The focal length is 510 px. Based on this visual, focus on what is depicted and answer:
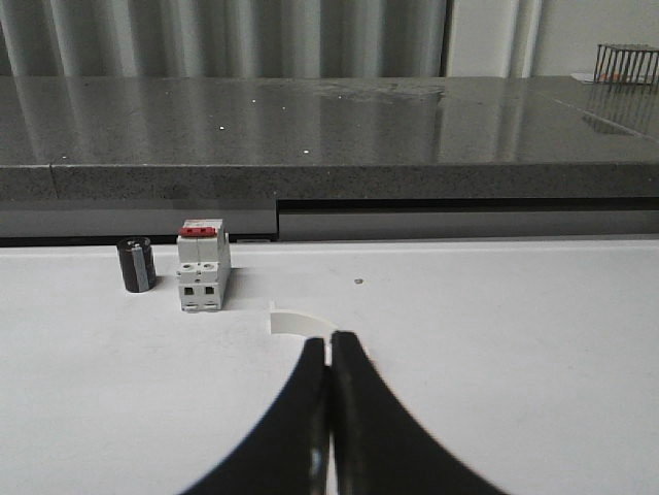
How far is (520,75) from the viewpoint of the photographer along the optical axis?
106.4 centimetres

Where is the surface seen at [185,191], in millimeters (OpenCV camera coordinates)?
(-149, -47, 538)

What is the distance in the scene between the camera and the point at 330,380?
9.1 centimetres

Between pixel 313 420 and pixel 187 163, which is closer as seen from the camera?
pixel 313 420

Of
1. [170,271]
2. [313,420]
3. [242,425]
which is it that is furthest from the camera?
[170,271]

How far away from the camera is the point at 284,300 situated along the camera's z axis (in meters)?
0.473

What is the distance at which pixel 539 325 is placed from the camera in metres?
0.440

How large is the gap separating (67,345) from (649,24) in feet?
3.911

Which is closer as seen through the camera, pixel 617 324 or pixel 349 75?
pixel 617 324

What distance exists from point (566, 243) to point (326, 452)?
0.572 metres

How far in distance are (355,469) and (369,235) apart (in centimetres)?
51.9

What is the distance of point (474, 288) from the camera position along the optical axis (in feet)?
1.619

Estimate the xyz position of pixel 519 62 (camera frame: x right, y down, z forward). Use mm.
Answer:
(400, -358, 1057)

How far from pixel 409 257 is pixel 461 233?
8.1cm

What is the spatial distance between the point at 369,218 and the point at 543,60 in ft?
2.354

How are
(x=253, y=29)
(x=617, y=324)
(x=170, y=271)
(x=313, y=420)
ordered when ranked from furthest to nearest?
(x=253, y=29) → (x=170, y=271) → (x=617, y=324) → (x=313, y=420)

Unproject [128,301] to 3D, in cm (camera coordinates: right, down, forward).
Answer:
(-18.4, 6.1, 47.3)

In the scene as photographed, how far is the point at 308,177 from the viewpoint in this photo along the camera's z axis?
53.2cm

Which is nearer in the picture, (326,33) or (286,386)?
(286,386)

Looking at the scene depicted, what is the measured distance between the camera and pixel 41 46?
1.037 meters

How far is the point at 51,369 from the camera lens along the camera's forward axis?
0.390 metres

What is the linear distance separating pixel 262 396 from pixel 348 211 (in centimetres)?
26.1

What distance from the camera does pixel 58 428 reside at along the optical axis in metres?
0.337
